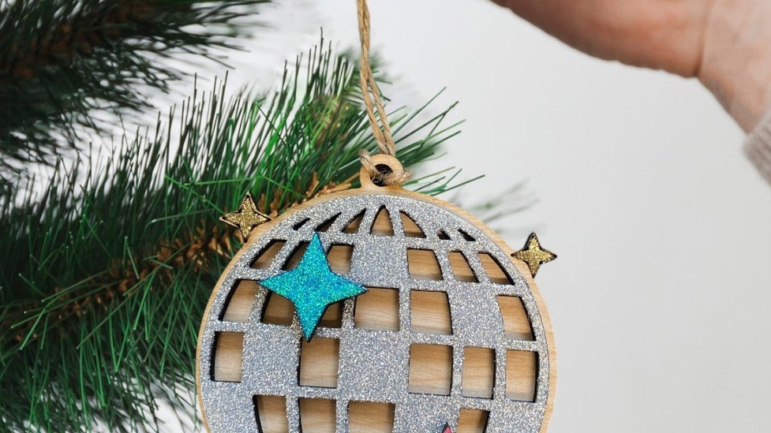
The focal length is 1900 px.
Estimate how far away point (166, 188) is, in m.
0.493
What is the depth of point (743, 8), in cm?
63.8
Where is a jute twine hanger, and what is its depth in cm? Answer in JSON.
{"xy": [369, 85], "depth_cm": 49.7}
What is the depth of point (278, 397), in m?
0.493
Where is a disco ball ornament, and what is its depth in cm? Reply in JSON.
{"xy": [376, 366], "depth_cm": 48.7}
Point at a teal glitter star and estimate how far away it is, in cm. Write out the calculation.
Position in the image: (312, 285)
Edges: (267, 289), (364, 285)
Size in the image = sqrt((364 - 267)^2 + (289 - 285)^2) = 97 px
Physical size ≈ 2.5 cm
Depth = focal length * physical size / size in the image = 1900 * 2.5 / 97 = 49.0 cm
